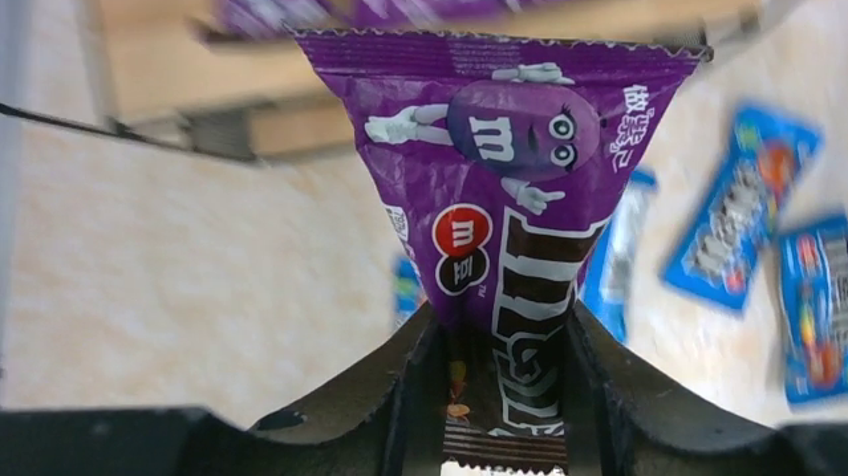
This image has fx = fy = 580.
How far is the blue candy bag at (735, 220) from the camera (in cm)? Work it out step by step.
True size ≈ 13.9 cm
Endpoints: (702, 296), (784, 115)
Apparent size = sqrt((784 - 702)^2 + (296 - 115)^2) = 199 px
Distance = focal length * true size / apparent size = 580 * 13.9 / 199 = 40.5 cm
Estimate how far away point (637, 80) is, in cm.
9.4
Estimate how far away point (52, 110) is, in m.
0.415
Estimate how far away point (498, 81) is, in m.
0.093
